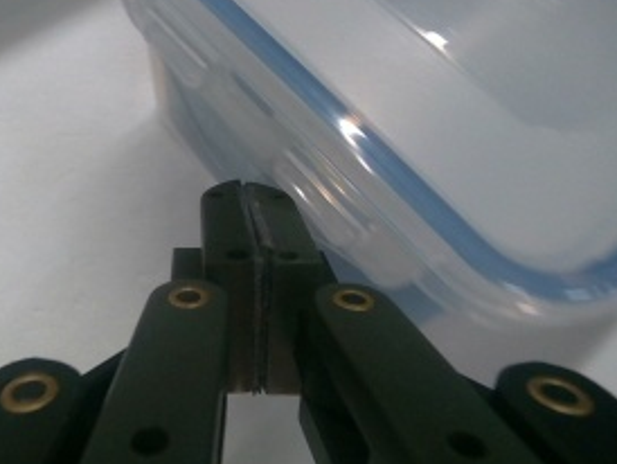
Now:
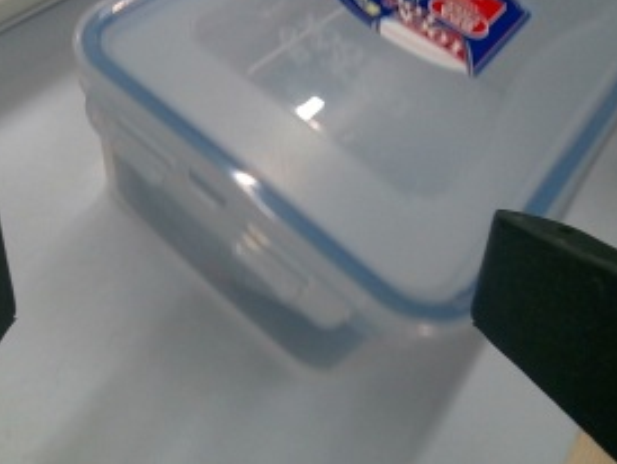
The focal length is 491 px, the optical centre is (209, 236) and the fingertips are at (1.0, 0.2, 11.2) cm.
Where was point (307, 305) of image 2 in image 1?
[364, 255]
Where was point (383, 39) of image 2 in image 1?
out of view
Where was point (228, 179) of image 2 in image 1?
[282, 82]
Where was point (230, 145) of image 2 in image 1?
[296, 42]
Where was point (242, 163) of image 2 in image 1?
[306, 65]
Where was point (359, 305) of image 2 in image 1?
[435, 262]
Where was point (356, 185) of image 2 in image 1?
[467, 111]
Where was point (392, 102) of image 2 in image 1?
[551, 15]
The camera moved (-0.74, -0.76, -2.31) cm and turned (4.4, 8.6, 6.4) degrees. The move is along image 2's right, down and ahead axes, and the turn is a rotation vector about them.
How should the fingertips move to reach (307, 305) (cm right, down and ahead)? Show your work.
In image 1: (364, 255)
Lens distortion: small
Corrected for the turn = (364, 255) rotated by (-4.4, -8.6, -6.4) degrees = (290, 279)
Shift in y = 279 - 305 = -26 px
Pixels from centre = 279 - 236 = 43 px
Depth = (focal length × move down - pixels from centre × move ahead) / shift = (491 × (-0.76) - 43 × (-2.31)) / (-26) = (-373.16 - (-99.33)) / (-26) = -273.83 / (-26) = 10.5 cm
Right of the camera = (x - centre x) × depth / focal length = (307 - 209) × 10.5 / 491 = 2.1 cm
Down from the camera = (y - centre y) × depth / focal length = (305 - 236) × 10.5 / 491 = 1.5 cm
Offset = (right, down, depth) - fingertips = (2.1, 1.5, 10.5) - (1.0, 0.2, 11.2) = (1.1, 1.3, -0.7) cm
If I closed now, would that point be between the fingertips? maybe
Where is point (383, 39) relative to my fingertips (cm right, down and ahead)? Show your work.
In image 1: out of view, so can't triangulate
Depth by eye ≈ 13.4 cm
Right of the camera = (x - centre x) × depth / focal length = (383 - 209) × 13.4 / 491 = 4.7 cm
Down from the camera = (y - centre y) × depth / focal length = (39 - 236) × 13.4 / 491 = -5.4 cm
Offset = (right, down, depth) - fingertips = (4.7, -5.4, 13.4) - (1.0, 0.2, 11.2) = (3.7, -5.6, 2.2) cm
If I closed now, would that point be between the fingertips? no
